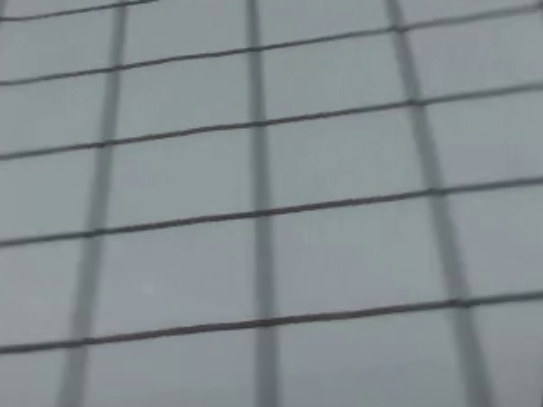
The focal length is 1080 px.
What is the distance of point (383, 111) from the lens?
0.353 metres

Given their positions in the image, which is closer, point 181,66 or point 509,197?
point 509,197

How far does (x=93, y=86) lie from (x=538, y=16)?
0.158m

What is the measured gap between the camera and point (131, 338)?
0.974ft

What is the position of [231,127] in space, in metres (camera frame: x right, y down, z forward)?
(-0.013, -0.025, 0.360)

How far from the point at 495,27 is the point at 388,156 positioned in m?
0.074

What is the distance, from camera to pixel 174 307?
30.3 centimetres

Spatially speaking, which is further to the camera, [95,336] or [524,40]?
[524,40]

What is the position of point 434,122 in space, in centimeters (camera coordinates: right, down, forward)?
(5.2, -2.6, 34.6)

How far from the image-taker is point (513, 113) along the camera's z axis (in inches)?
13.53

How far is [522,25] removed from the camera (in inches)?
14.86

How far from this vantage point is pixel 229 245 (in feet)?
1.045

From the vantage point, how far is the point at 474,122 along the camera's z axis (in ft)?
1.126

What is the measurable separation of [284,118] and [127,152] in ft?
0.175

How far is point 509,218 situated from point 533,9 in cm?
10.4

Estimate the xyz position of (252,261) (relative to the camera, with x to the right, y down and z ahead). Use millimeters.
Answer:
(-5, 17, 312)

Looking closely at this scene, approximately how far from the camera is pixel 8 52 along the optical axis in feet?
1.341

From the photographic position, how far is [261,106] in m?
0.364

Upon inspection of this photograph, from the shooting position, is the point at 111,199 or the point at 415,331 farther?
the point at 111,199

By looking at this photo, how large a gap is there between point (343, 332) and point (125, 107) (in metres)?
0.128

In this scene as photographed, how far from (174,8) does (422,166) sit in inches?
5.34
